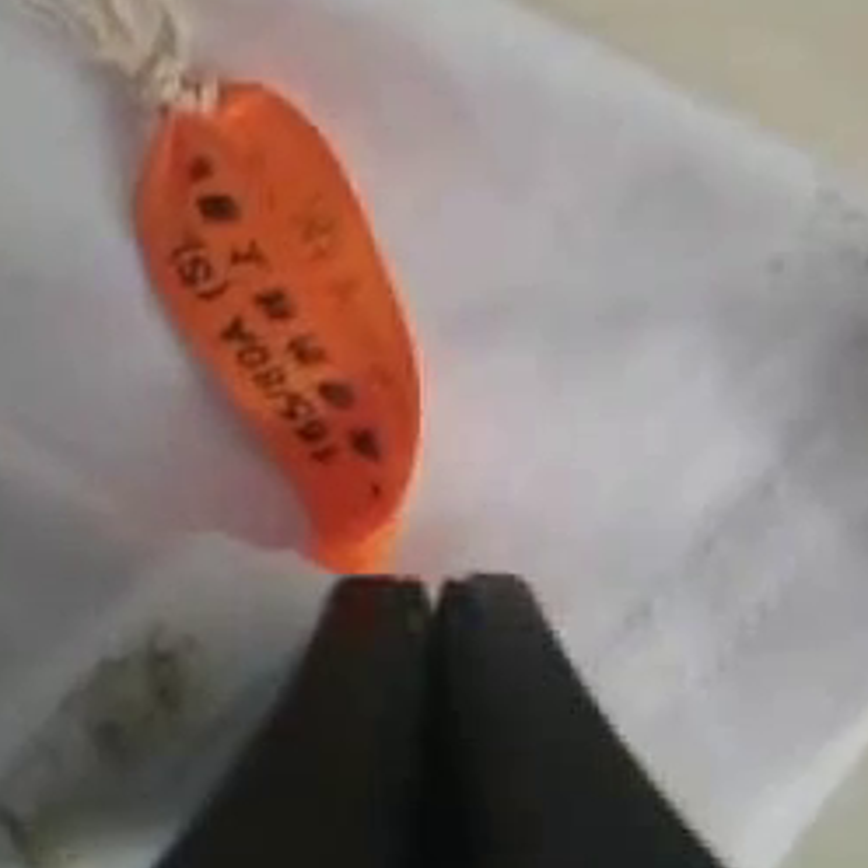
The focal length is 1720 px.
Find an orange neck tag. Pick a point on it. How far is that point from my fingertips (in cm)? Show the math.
Where the fingertips would meet: pixel (417, 685), depth ~ 12.0 cm
Orange neck tag: pixel (257, 239), depth ~ 15.1 cm
Ahead = object depth - fingertip depth = 15.1 - 12.0 = 3.1 cm
Right of the fingertips ~ -1.4 cm
Down from the fingertips ~ -3.1 cm
Distance = sqrt(ahead**2 + right**2 + down**2) = sqrt(3.1**2 + (-1.4)**2 + (-3.1)**2) = 4.6 cm
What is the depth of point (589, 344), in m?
0.154
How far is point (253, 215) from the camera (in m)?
0.151
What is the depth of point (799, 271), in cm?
15.6
